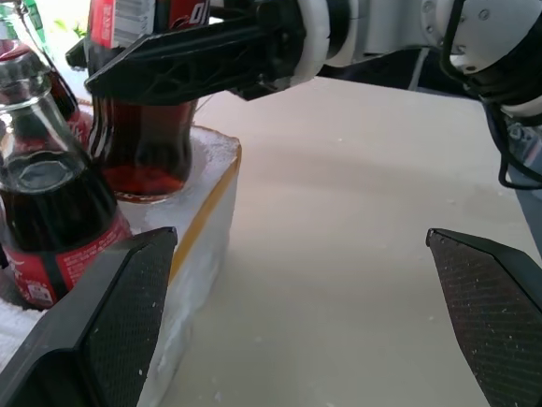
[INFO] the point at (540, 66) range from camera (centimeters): 20.8
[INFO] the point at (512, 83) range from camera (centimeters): 21.9
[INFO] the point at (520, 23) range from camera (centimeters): 19.6
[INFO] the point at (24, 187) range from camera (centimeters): 13.2
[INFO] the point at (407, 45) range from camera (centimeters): 20.5
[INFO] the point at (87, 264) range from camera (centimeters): 15.0
